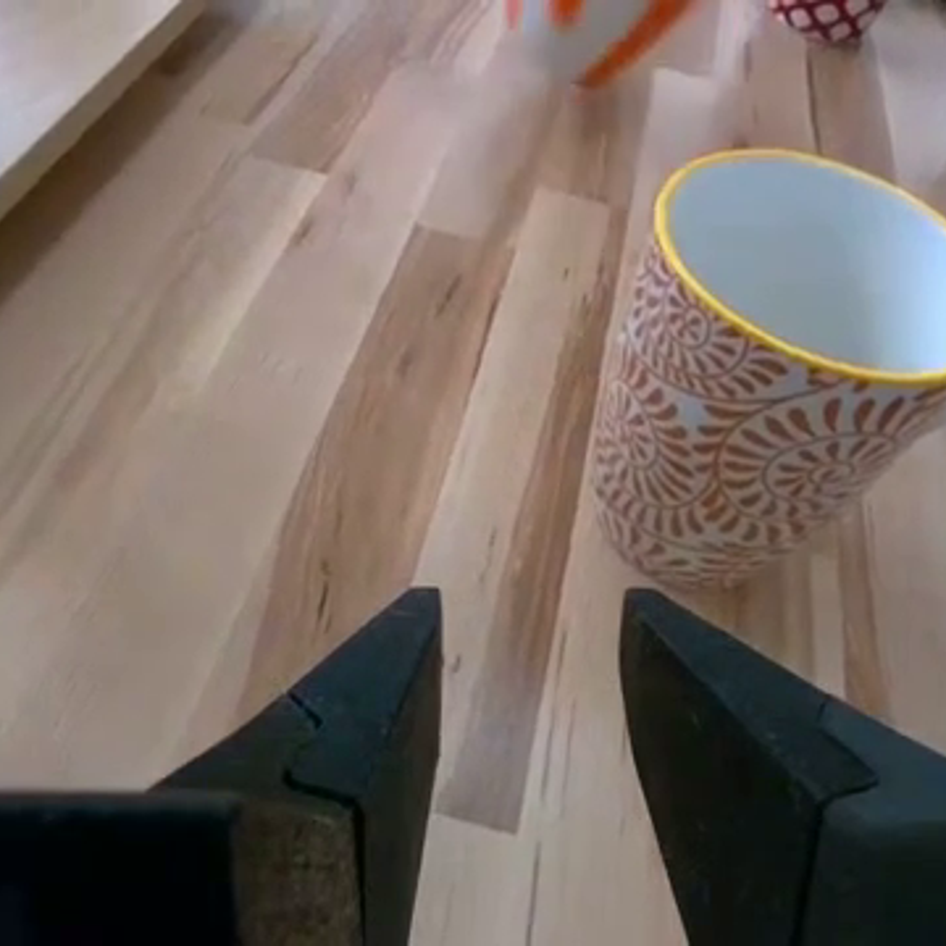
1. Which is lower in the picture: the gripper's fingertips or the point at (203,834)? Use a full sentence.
The point at (203,834) is lower in the picture.
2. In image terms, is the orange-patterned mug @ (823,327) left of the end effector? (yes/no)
no
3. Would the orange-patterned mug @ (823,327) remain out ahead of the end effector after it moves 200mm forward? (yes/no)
no
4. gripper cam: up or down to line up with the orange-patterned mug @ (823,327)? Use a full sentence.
Pointing the TCP at the orange-patterned mug @ (823,327) means moving it in the image up.
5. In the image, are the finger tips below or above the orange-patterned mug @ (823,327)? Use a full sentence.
In the image, the finger tips are below the orange-patterned mug @ (823,327).
